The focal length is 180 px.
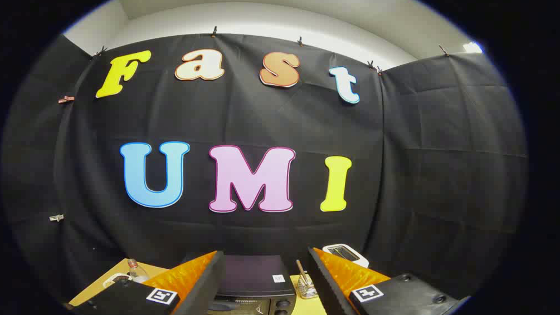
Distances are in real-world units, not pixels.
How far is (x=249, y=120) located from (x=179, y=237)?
0.675 metres

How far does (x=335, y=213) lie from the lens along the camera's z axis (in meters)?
0.833

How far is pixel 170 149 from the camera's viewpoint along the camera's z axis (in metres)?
0.680

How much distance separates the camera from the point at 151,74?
687mm

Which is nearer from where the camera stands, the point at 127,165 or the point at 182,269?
the point at 182,269

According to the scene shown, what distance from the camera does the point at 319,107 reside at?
0.895 metres

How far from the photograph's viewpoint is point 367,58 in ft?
3.706

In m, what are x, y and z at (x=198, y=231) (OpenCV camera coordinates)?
(-0.349, 0.359, 0.663)

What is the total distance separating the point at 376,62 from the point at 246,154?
4.479 feet

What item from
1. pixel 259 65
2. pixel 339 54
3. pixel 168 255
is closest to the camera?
pixel 168 255

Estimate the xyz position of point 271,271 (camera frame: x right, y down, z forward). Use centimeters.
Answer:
(-1.9, 39.1, 44.6)

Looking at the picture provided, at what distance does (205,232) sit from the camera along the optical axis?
67.1 cm

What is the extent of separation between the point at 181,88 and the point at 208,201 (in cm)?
61.5

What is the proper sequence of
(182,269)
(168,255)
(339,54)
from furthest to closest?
(339,54) > (168,255) > (182,269)

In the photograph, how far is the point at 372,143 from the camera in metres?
0.955

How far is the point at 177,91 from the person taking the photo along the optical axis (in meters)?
0.717

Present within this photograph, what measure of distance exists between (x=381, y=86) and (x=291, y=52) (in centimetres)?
68.9

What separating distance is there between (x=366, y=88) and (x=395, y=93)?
9.97 inches

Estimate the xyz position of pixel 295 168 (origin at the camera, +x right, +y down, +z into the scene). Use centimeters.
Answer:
(6.7, 5.4, 80.7)

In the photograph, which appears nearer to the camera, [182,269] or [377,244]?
[182,269]

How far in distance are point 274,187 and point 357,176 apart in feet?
1.488

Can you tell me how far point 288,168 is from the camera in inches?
31.26

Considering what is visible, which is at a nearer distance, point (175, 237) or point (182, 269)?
point (182, 269)
